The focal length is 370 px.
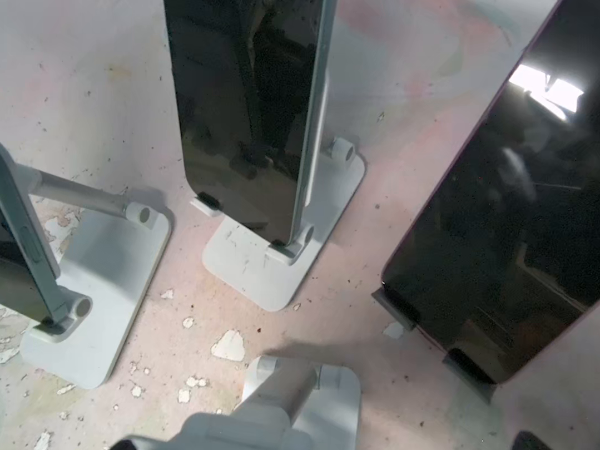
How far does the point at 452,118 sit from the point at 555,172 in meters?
0.136

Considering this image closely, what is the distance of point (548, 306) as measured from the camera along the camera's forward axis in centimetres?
14.0

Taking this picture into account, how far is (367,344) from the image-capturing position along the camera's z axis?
21.8 cm

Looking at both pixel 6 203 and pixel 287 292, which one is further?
pixel 287 292

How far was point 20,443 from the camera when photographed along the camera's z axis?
0.776ft

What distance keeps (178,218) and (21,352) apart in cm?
12.8

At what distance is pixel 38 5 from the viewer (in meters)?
0.366

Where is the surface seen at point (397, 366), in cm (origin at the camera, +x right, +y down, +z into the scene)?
(5.7, 7.6, 21.2)

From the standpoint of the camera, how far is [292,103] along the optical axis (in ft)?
0.457

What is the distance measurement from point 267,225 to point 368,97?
136 mm

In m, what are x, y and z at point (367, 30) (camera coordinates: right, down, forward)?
(0.053, -0.139, 0.292)

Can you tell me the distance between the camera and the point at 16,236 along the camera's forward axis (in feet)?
0.528

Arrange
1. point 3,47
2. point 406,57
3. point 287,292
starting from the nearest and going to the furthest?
point 287,292 → point 406,57 → point 3,47

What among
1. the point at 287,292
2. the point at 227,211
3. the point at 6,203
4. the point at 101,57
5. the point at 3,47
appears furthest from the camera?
the point at 3,47

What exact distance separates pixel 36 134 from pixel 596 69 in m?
0.365

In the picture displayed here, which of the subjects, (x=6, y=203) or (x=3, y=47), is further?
(x=3, y=47)

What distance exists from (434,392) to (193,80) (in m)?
0.192

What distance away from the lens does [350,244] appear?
0.239 metres

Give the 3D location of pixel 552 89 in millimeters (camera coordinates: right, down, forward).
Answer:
(86, -43, 125)

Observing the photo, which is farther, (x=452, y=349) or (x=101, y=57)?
(x=101, y=57)

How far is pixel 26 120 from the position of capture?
0.321m

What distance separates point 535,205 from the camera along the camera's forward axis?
5.35 inches

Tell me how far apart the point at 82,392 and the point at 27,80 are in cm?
25.3
